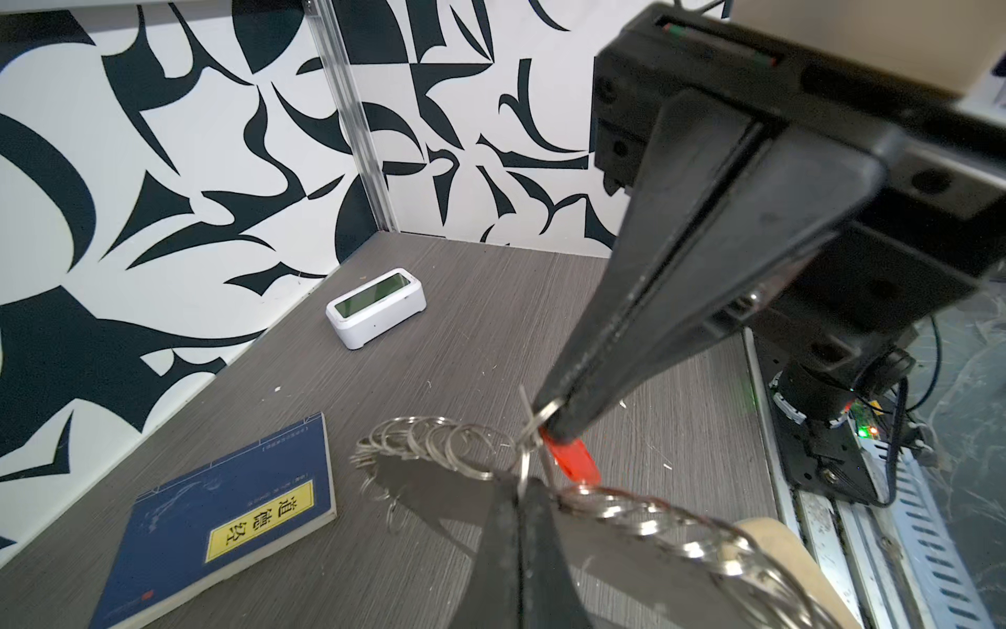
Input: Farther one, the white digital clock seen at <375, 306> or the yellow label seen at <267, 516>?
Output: The white digital clock is further away.
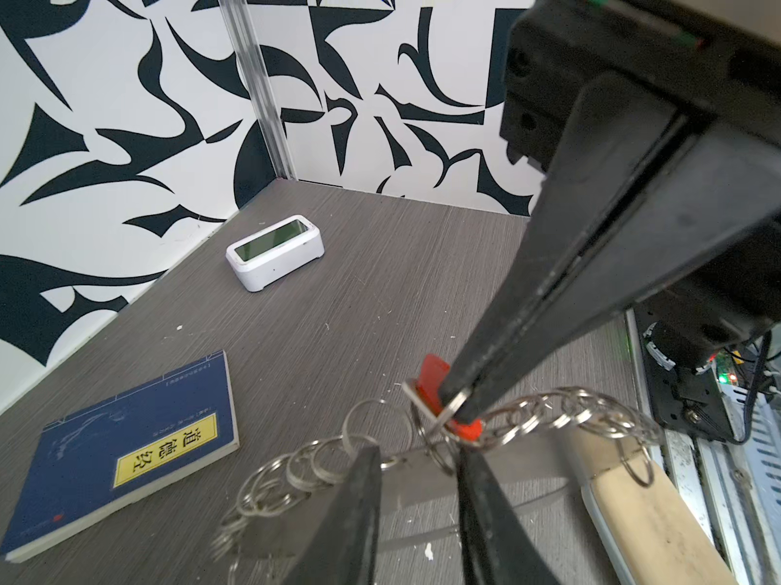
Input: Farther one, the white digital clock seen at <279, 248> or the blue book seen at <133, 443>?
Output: The white digital clock is further away.
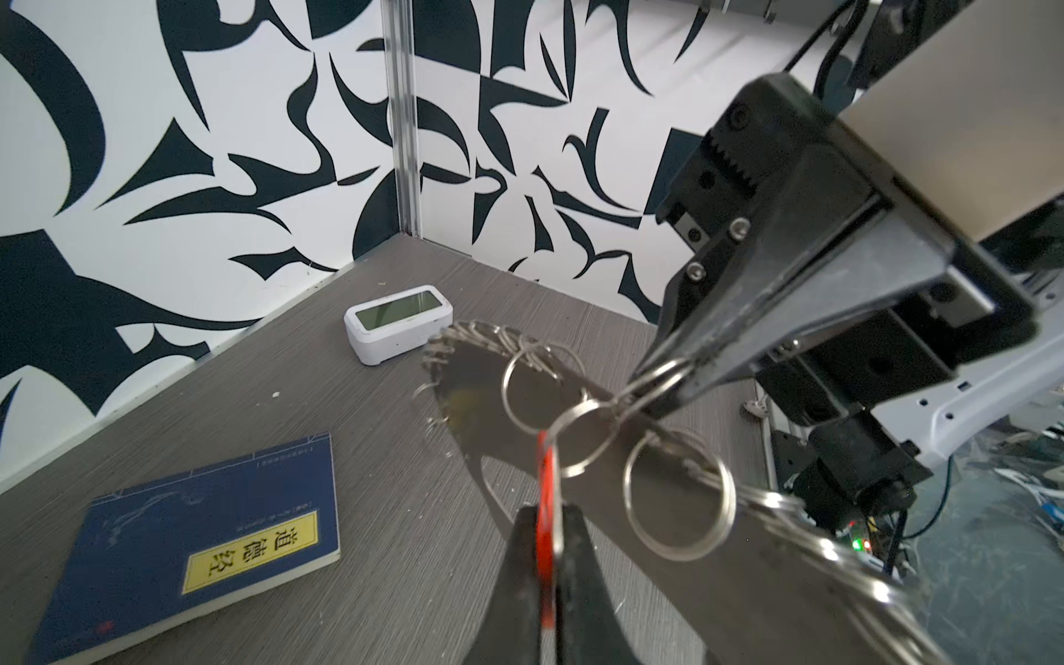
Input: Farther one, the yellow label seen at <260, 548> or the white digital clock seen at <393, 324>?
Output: The white digital clock is further away.
